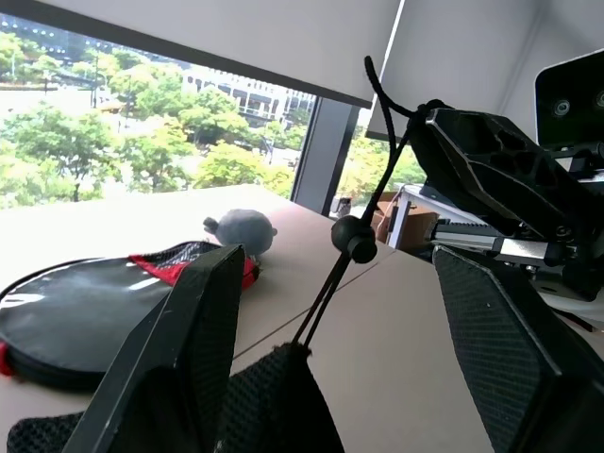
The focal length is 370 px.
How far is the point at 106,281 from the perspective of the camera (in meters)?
0.376

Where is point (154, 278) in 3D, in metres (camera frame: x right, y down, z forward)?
(-0.157, 0.053, 0.398)

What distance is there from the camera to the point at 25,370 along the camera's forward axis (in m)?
0.267

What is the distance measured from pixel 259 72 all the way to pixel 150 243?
414 mm

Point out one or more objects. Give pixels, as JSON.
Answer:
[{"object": "cord", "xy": [326, 288]}]

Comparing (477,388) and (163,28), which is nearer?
(477,388)

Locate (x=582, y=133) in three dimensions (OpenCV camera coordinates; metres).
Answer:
(0.112, -0.038, 0.147)

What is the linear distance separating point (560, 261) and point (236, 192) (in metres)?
0.737

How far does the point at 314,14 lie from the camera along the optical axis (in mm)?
812

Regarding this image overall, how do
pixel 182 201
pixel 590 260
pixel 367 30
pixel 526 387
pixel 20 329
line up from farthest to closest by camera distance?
pixel 367 30
pixel 182 201
pixel 20 329
pixel 590 260
pixel 526 387

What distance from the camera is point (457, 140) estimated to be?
106 millimetres

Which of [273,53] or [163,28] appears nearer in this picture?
[163,28]

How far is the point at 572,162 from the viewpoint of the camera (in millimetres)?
147

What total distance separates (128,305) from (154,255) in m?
0.098

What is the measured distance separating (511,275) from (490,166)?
1.83 inches

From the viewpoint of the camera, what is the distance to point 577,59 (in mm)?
155

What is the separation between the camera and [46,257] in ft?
1.364

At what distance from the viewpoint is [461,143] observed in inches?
4.21
